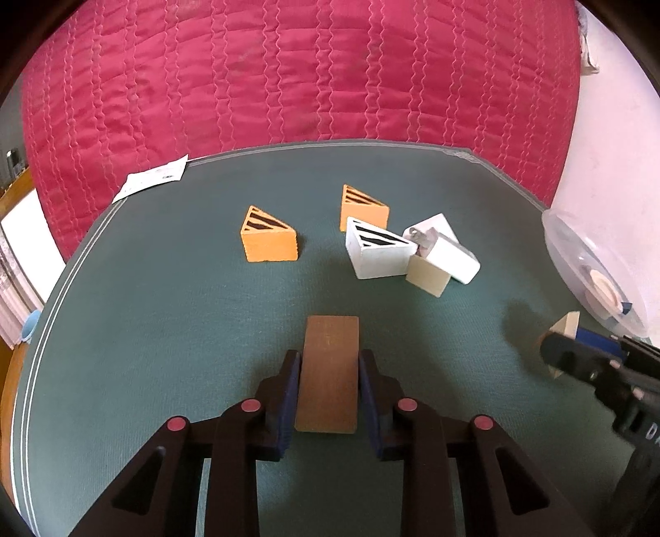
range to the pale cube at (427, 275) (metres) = 0.174
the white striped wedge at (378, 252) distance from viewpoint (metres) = 0.170
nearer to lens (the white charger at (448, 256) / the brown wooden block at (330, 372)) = brown wooden block
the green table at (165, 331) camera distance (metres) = 0.150
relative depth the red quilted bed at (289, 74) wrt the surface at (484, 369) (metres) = 0.212
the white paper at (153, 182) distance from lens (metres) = 0.328
